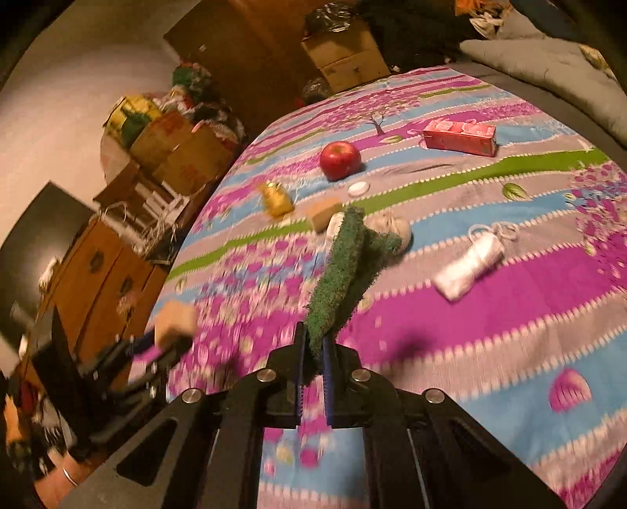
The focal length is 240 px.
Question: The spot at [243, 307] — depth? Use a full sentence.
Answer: Along the camera's viewing axis, the spot at [243, 307] is 31.9 cm out.

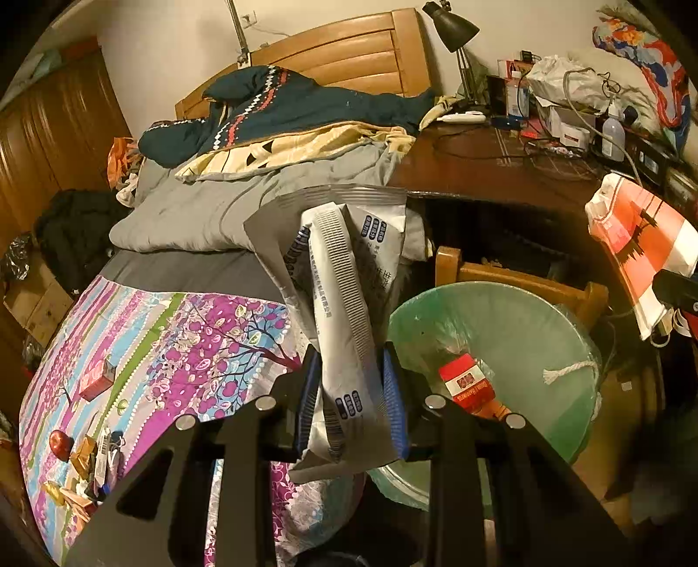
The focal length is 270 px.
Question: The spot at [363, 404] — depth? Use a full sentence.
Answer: Along the camera's viewing axis, the spot at [363, 404] is 10.1 cm out.

